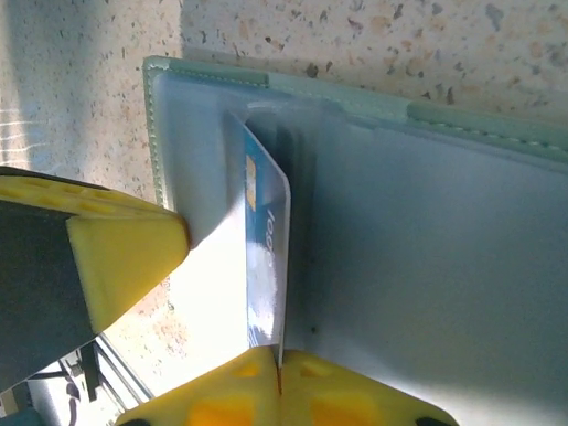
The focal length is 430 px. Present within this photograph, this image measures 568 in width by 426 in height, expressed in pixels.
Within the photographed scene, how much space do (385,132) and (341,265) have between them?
3.5 cm

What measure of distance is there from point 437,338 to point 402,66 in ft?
0.184

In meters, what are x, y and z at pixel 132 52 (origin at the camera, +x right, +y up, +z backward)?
(-0.059, 0.062, -0.165)

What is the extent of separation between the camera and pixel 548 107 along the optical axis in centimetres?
6.9

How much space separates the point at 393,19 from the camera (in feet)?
0.277

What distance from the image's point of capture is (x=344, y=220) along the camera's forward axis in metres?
0.102

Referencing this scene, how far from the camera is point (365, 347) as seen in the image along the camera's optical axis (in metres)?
0.107

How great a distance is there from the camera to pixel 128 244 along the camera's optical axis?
125 mm

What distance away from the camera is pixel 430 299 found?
0.090 meters

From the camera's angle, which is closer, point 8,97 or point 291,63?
point 291,63

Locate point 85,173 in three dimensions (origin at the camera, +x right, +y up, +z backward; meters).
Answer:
(-0.112, 0.022, -0.241)

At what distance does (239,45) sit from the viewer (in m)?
0.119

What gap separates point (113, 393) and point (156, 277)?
23.5 centimetres

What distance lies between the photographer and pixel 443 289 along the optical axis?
0.087 m

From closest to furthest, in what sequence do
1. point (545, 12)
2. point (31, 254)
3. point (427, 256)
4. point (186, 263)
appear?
point (545, 12) < point (427, 256) < point (31, 254) < point (186, 263)

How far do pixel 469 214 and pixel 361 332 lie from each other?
0.043 m

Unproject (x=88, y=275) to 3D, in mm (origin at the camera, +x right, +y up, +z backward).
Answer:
(-53, -17, -117)

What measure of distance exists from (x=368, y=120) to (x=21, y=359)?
0.112m

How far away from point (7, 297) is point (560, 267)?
127 millimetres

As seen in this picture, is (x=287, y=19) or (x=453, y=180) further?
(x=287, y=19)

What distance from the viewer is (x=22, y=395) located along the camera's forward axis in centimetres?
69.7

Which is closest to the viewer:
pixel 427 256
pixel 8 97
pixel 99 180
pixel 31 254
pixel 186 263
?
pixel 427 256
